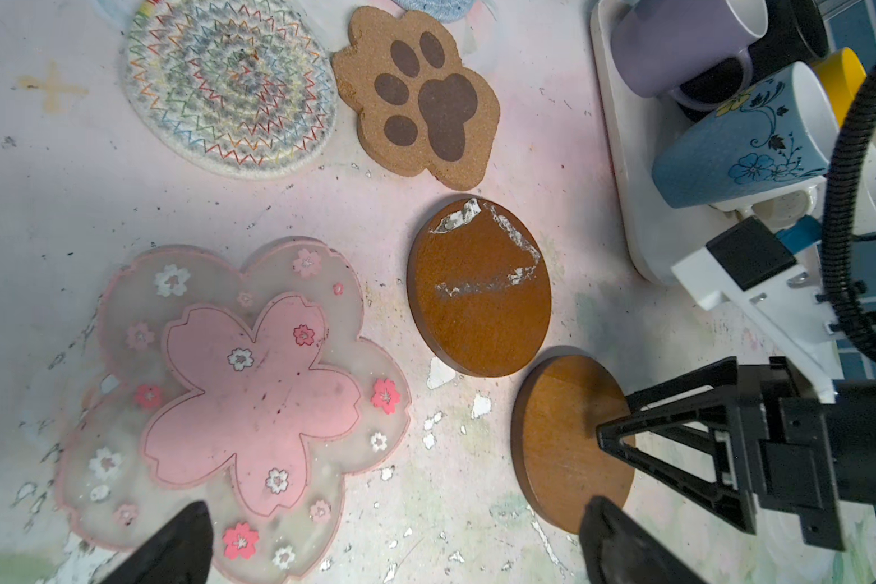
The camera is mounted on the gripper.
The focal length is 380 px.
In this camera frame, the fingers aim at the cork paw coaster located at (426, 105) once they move up.
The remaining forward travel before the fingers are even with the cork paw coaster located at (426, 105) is 22 centimeters.
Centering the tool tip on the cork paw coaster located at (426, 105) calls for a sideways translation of 2 centimeters right.
